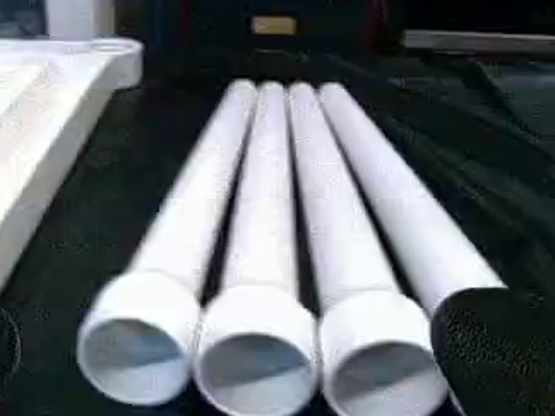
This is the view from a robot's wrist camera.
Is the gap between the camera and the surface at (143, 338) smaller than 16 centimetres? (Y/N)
N.
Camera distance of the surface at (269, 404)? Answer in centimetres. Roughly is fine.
It's about 33 centimetres away.
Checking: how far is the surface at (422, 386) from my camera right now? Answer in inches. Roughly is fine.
13 inches from the camera.
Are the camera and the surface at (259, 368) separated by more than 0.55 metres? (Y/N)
N.
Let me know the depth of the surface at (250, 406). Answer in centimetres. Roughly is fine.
The surface at (250, 406) sits about 33 centimetres away.
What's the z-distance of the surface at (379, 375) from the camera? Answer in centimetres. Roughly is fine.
Roughly 33 centimetres from the viewpoint.
